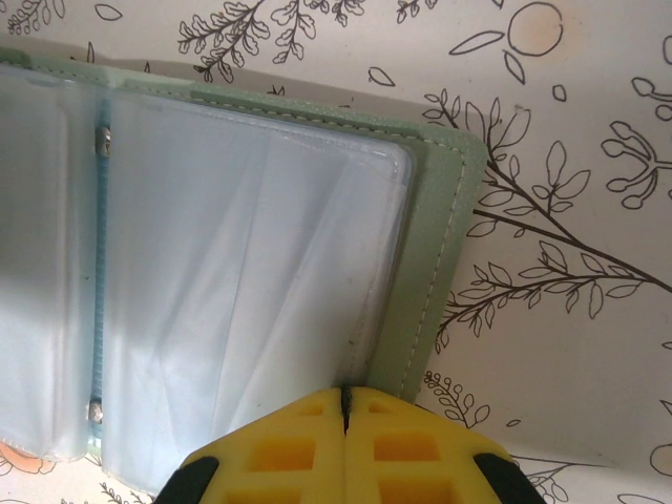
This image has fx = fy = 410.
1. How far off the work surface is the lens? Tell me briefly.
The lens's height over the work surface is 8.4 centimetres.
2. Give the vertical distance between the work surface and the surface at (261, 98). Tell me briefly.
Relative to the work surface, the height of the surface at (261, 98) is 0.0 centimetres.
